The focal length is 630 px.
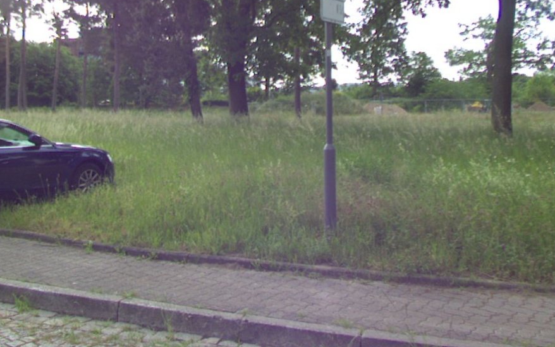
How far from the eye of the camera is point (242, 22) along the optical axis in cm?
3493

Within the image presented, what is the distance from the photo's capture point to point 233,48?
1259 inches

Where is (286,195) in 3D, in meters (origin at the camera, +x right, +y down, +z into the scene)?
(0.08, 0.24, 7.30)

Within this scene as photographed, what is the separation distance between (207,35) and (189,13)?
3.53 metres

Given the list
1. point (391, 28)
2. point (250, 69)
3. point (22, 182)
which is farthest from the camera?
point (250, 69)

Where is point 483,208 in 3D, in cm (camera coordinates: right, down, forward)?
(182, 28, 615)

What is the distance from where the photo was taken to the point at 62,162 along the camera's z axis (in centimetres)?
921

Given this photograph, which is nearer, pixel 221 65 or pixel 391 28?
pixel 391 28

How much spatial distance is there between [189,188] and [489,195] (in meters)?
3.66

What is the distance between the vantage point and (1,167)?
8344 mm

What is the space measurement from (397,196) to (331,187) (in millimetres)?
948

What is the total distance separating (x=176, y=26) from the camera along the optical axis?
28485 mm

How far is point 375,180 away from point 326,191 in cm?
80

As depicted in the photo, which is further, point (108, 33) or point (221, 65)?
point (108, 33)

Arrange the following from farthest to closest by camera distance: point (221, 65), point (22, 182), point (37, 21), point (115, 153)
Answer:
point (37, 21), point (221, 65), point (115, 153), point (22, 182)

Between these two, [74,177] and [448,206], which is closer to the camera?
[448,206]

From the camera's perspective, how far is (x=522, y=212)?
652cm

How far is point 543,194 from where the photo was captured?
22.1 feet

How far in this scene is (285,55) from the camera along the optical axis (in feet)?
116

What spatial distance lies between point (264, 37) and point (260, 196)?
26193mm

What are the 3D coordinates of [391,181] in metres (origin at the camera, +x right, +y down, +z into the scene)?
(1.24, 0.06, 7.39)

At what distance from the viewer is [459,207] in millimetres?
6454

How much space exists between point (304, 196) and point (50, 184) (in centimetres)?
405
